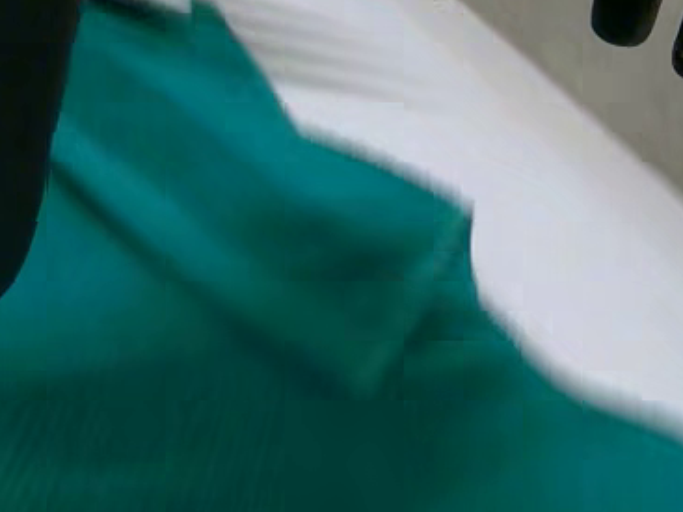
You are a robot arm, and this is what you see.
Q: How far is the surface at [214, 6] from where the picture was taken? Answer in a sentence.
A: From the viewpoint of this photo, the surface at [214, 6] is 40.2 cm away.
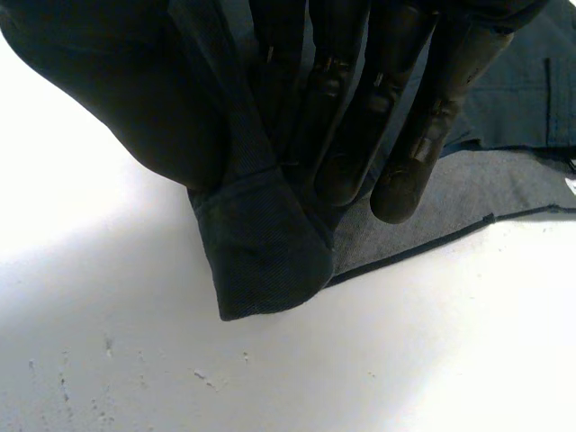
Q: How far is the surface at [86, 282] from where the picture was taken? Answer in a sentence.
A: From the viewpoint of this photo, the surface at [86, 282] is 11.9 cm away.
